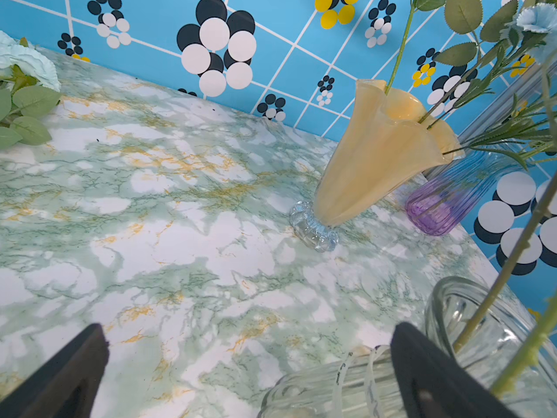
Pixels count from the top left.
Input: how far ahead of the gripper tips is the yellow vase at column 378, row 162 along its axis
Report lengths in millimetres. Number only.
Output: 258
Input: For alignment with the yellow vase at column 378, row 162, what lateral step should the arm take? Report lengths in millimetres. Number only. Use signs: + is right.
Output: +162
